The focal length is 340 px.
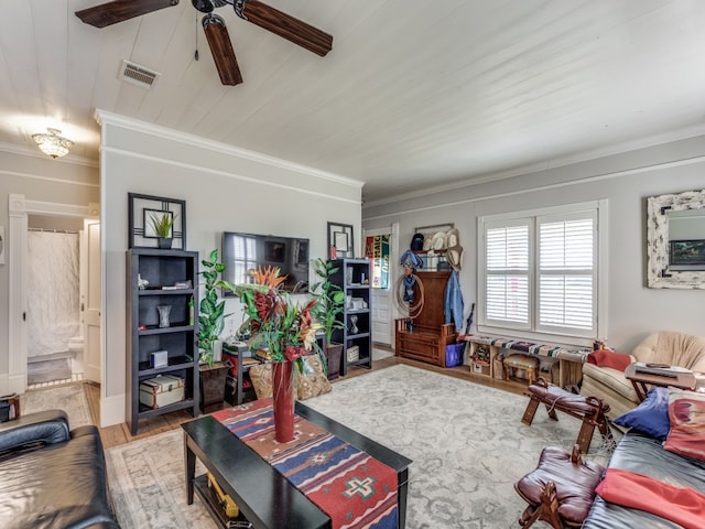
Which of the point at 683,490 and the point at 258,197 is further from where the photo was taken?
the point at 258,197

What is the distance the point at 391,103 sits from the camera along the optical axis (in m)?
2.87

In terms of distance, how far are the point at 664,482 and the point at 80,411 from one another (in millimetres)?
4681

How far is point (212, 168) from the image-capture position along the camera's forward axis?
3867mm

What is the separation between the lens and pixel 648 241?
12.0 feet

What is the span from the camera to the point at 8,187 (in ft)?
12.6

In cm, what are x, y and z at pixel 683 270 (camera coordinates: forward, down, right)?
(344, 6, 339)

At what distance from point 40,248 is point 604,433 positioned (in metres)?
7.91

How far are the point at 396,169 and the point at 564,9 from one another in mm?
3005

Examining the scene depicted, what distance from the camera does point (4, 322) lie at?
383cm

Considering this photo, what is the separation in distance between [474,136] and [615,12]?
1.74 meters

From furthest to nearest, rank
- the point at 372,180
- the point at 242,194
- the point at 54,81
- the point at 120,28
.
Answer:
the point at 372,180 > the point at 242,194 > the point at 54,81 > the point at 120,28

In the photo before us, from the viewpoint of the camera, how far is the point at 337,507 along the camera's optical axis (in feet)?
4.49

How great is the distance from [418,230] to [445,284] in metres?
1.12

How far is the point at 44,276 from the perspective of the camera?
559 centimetres

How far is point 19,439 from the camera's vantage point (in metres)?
1.85

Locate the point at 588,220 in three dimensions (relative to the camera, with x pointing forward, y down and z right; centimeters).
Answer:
(412, -53, 290)

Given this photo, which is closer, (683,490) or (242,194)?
(683,490)

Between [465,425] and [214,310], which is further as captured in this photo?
[214,310]

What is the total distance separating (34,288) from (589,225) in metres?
8.28

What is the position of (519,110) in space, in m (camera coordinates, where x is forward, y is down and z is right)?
(3.01, -1.37, 1.49)

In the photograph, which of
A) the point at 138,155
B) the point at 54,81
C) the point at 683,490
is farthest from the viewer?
the point at 138,155

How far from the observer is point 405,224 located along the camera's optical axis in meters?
6.23
